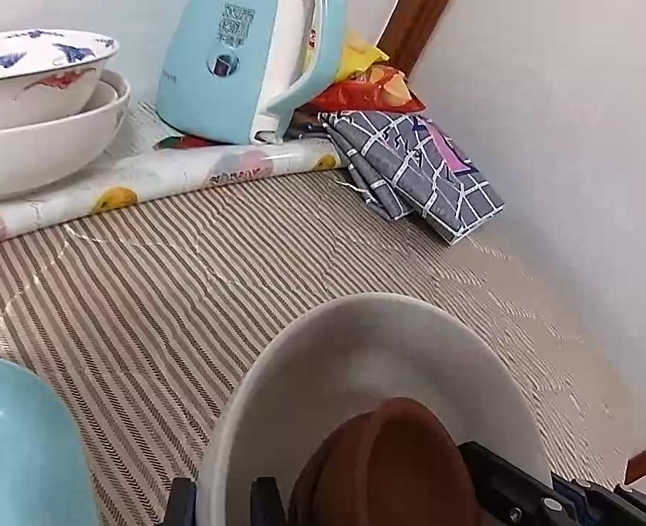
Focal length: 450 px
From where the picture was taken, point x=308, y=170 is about 18.7 in away.
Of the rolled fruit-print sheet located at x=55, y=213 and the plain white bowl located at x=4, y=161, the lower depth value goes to the plain white bowl.
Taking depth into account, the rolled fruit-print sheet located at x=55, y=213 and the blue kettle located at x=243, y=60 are 8.9 in apart.
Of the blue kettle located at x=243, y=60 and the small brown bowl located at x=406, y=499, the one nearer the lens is the small brown bowl.
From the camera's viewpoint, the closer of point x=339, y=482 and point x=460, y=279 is point x=339, y=482.
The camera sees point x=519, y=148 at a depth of 28.0 in.
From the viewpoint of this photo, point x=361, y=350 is 5.6 in away.
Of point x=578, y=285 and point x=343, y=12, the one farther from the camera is point x=578, y=285.
